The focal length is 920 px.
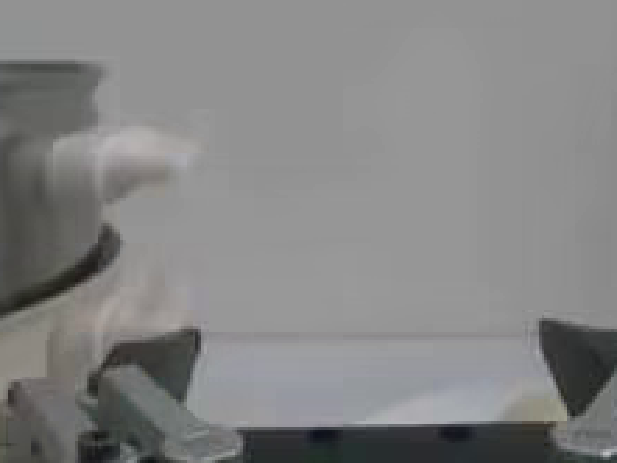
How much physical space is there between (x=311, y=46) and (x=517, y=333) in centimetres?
27.9

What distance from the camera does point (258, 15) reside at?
2.237 feet

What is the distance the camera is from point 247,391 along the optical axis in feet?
2.054

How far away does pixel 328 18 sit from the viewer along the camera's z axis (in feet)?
2.246

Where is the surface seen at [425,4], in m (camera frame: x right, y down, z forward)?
(0.090, -0.173, 0.686)

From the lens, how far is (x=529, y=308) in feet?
2.410

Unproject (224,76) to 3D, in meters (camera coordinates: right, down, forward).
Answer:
(-0.062, -0.117, 0.690)

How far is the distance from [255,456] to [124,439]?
0.023m

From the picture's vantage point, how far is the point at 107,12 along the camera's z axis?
26.68 inches

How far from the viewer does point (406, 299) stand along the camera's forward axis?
2.387 feet

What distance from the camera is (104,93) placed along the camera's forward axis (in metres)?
0.688

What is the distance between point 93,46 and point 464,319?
0.354 meters

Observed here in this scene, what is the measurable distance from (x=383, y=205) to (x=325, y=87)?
0.101 meters

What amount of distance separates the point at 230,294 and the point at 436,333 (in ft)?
0.541

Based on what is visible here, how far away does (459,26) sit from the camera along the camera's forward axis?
0.690 m

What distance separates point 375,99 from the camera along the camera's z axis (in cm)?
69.8

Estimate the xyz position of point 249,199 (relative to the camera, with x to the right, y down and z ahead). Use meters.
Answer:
(-0.044, -0.026, 0.708)

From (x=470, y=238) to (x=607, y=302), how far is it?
0.125 metres
